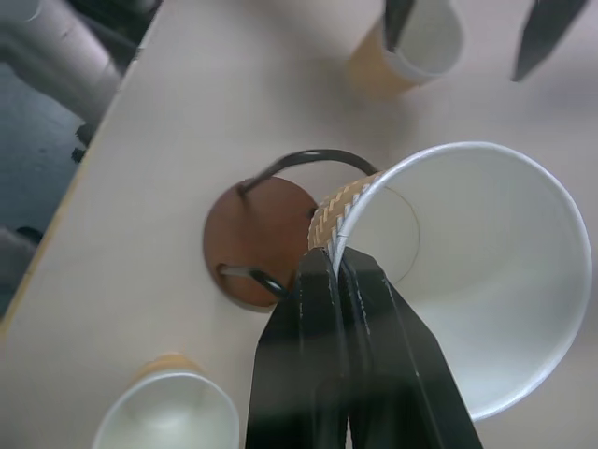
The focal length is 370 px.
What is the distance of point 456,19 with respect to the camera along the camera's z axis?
0.30 meters

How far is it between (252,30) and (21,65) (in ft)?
0.73

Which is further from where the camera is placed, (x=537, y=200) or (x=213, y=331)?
(x=213, y=331)

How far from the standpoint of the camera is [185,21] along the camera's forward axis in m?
0.30

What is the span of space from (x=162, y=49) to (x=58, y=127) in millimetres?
752

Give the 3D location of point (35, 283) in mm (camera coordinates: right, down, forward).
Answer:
(-181, 42, 254)

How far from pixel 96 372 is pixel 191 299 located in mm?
81

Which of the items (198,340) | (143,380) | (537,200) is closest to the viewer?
(537,200)

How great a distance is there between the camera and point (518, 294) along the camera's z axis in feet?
0.35

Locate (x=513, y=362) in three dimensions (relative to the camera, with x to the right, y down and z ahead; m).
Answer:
(0.059, 0.037, 0.097)

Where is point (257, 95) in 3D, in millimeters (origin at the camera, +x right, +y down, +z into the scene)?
(-32, -112, 319)

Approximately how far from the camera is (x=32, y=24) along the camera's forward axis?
0.32 meters

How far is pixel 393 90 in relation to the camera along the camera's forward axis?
310mm

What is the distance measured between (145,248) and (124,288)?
33 mm

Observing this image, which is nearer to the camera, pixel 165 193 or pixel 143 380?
pixel 143 380

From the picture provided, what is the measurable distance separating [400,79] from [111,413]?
303 millimetres

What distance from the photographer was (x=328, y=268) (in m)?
0.08

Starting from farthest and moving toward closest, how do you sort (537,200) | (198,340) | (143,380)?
(198,340), (143,380), (537,200)

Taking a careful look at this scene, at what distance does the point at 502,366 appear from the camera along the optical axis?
98 millimetres

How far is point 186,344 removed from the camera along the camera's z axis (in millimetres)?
282

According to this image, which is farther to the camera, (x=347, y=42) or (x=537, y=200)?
(x=347, y=42)

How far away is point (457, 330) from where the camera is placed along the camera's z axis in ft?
0.39

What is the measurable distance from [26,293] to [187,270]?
10.9 centimetres
